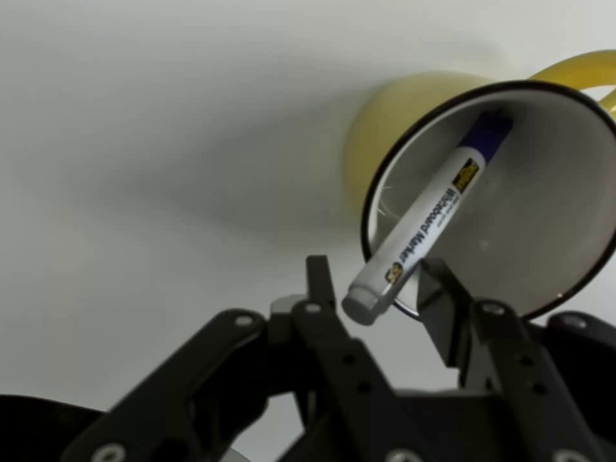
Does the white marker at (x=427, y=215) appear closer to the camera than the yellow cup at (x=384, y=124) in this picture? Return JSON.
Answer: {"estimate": true}
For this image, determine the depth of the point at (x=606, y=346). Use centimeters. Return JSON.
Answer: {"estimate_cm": 12}
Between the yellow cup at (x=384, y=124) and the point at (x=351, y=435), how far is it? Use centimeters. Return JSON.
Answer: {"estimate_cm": 16}
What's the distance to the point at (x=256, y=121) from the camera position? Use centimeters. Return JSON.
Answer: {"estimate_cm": 24}
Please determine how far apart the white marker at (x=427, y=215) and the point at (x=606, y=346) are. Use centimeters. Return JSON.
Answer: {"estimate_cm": 7}
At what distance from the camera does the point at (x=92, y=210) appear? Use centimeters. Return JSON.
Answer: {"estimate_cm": 25}
